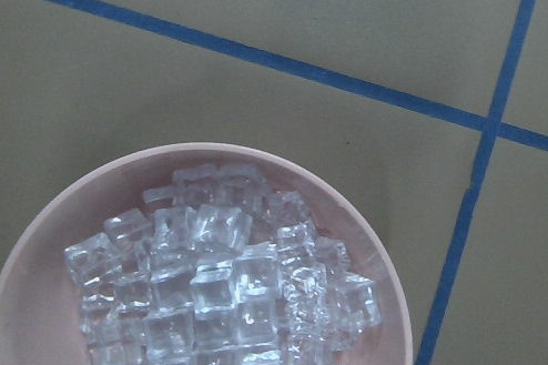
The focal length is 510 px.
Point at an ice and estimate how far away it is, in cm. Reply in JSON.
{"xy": [222, 229], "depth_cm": 27.7}
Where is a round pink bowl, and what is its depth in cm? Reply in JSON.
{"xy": [34, 348], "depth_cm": 27.0}
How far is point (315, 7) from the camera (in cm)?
34.4
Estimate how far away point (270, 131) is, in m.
0.342
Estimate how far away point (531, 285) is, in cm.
34.8
